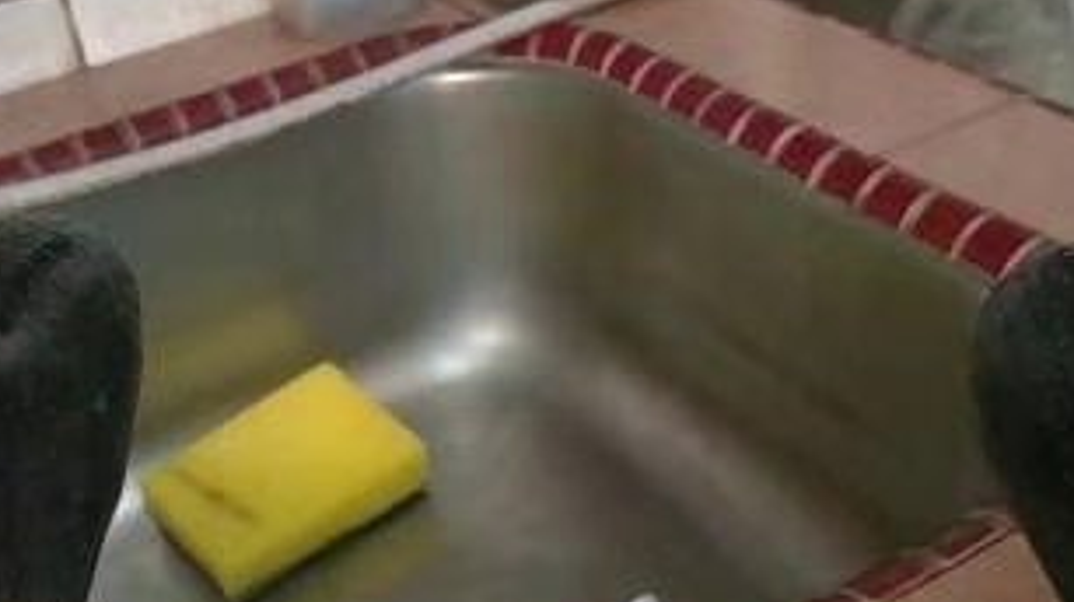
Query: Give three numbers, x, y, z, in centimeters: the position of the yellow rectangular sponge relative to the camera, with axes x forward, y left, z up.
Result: (54.4, 6.8, -10.4)
